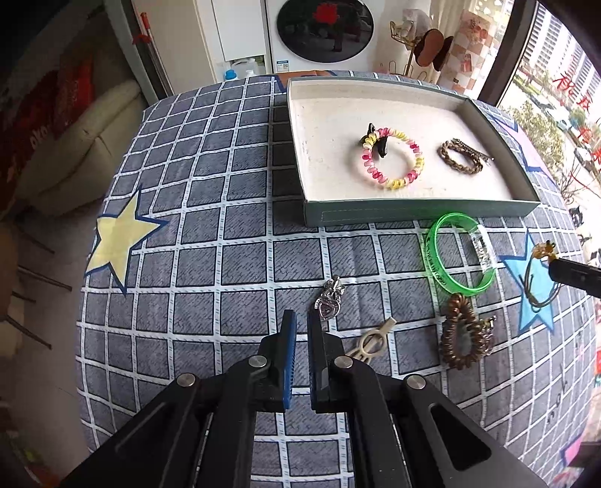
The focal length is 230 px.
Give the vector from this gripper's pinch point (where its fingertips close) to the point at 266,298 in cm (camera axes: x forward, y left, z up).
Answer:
(3.9, 2.7, 0.3)

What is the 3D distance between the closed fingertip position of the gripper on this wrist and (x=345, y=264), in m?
0.06

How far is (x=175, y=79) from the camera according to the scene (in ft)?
2.24

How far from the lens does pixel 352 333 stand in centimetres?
15.8

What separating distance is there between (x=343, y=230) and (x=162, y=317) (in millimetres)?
170

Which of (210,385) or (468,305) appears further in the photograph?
(468,305)

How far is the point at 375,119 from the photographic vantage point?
243 millimetres

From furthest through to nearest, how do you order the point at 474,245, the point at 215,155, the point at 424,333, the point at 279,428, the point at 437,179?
the point at 215,155 > the point at 437,179 > the point at 474,245 > the point at 424,333 > the point at 279,428

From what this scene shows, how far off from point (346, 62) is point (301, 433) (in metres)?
1.50

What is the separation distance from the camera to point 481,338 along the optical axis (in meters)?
0.13

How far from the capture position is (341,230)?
190 mm

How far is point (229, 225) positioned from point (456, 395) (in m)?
0.24

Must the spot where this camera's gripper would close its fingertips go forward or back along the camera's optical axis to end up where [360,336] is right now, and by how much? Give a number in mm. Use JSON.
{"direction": "forward", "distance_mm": 27}

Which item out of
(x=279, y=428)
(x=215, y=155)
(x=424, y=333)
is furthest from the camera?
(x=215, y=155)

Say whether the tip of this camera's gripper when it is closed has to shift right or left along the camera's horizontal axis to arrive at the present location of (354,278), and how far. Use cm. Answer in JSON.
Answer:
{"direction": "right", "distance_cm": 4.0}

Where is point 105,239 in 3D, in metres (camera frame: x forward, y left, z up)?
(0.195, 0.227, 0.020)

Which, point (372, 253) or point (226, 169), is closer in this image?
point (372, 253)

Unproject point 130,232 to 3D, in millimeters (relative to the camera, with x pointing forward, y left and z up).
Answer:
(197, 184, 26)

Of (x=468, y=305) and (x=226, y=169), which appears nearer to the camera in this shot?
(x=468, y=305)

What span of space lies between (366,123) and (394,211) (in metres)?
0.14

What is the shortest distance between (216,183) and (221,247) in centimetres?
7.4

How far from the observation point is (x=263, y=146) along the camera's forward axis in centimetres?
23.1

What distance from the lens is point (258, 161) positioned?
8.72 inches

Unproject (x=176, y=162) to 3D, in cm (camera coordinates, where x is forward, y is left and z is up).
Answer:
(23.0, 15.1, 11.2)

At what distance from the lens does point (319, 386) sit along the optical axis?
0.217 feet

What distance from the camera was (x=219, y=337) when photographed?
0.16m

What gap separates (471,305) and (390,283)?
0.08 meters
